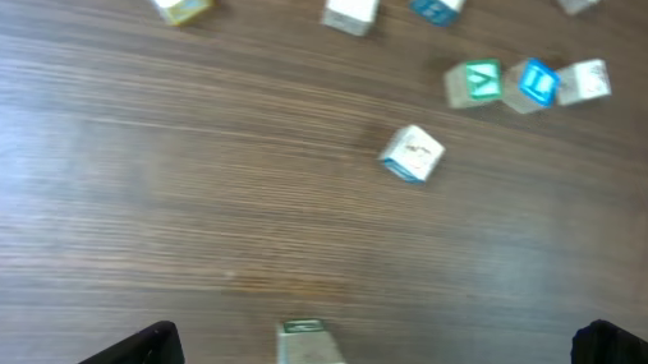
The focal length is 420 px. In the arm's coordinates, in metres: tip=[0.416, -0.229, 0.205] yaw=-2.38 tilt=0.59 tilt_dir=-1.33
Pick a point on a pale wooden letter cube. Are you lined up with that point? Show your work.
Pale wooden letter cube: at (352, 4)
Going straight down, the gripper lands at: (290, 254)
Gap right in the picture: about 0.035 m
Gap up in the picture: about 0.173 m
Picture right, in the arm's axes = (cos(yaw), sin(yaw)) = (cos(-2.38), sin(-2.38)) = (-0.724, -0.690)
Picture up, in the arm's axes = (-sin(yaw), cos(yaw)) = (0.690, -0.724)
Move = gap right * picture right + gap up * picture up = 0.035 * (-0.724, -0.690) + 0.173 * (0.690, -0.724) = (0.094, -0.149) m
Target = tip + move = (0.416, -0.229) + (0.094, -0.149) = (0.510, -0.378) m
Length of the move = sqrt(0.094^2 + (-0.149)^2) = 0.176 m
Lined up (within 0.02 m)? 0.176 >= 0.02, so no
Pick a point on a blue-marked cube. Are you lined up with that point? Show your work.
Blue-marked cube: at (531, 79)
Going straight down, the gripper lands at: (290, 254)
Gap right in the picture: about 0.180 m
Gap up in the picture: about 0.137 m
Picture right, in the arm's axes = (cos(yaw), sin(yaw)) = (cos(-2.38), sin(-2.38)) = (-0.724, -0.690)
Picture up, in the arm's axes = (-sin(yaw), cos(yaw)) = (0.690, -0.724)
Move = gap right * picture right + gap up * picture up = 0.180 * (-0.724, -0.690) + 0.137 * (0.690, -0.724) = (-0.036, -0.223) m
Target = tip + move = (0.416, -0.229) + (-0.036, -0.223) = (0.380, -0.452) m
Length of the move = sqrt((-0.036)^2 + (-0.223)^2) = 0.226 m
Lined up (within 0.02 m)? 0.226 >= 0.02, so no
